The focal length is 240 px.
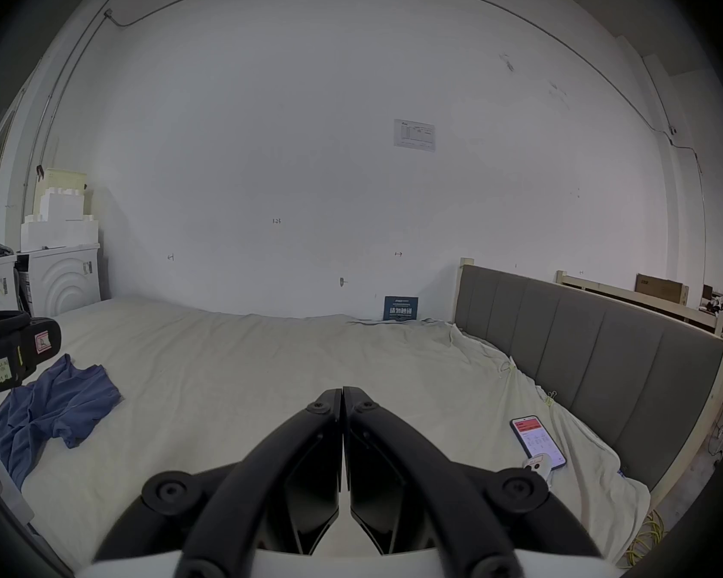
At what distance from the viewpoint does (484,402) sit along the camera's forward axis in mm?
513

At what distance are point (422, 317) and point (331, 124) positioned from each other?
1.104 metres

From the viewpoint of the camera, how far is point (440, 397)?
547 mm

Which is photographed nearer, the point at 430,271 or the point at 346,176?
the point at 346,176

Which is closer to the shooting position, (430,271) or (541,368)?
(541,368)

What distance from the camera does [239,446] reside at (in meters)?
0.349

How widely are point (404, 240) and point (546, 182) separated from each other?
1.079 metres

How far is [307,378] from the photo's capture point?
60.8 cm

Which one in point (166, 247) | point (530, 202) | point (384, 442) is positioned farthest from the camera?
point (530, 202)

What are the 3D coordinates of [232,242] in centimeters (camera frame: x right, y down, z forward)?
(-65.0, -23.3, 110.9)

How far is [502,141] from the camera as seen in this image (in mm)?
1117

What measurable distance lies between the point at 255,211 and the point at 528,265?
1.573 meters

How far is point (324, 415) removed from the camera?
0.080 meters

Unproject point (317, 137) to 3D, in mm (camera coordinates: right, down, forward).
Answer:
(-212, -755, 1049)

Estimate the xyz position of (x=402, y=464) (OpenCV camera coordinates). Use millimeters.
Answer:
(12, 49, 56)

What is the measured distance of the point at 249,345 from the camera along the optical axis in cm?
76.0

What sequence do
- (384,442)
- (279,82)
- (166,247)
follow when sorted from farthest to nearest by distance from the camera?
(166,247) → (279,82) → (384,442)

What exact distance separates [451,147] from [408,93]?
0.382 m

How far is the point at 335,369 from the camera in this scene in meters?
0.669

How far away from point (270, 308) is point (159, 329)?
562 millimetres

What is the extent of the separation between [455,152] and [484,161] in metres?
0.187

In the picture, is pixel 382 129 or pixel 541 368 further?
pixel 382 129

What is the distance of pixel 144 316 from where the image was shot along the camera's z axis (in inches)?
32.24
